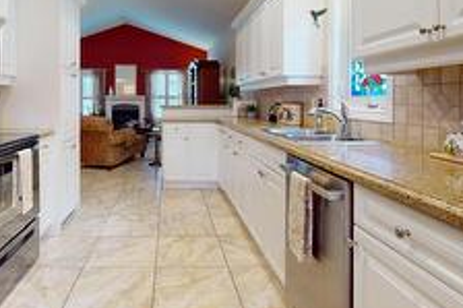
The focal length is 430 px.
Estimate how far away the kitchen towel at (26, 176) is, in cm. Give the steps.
Edges: (25, 149), (26, 212)
Real span ≈ 38.6 cm
Apparent span = √((26 − 25)² + (212 − 149)²) = 63 px
Distance = focal length × real span ÷ apparent span = 430 × 38.6 ÷ 63 = 263.5 cm
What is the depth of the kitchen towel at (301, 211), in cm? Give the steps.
Edges: (299, 172), (299, 261)
Real span ≈ 36.6 cm
Apparent span = 261 − 172 = 89 px
Distance = focal length × real span ÷ apparent span = 430 × 36.6 ÷ 89 = 176.8 cm
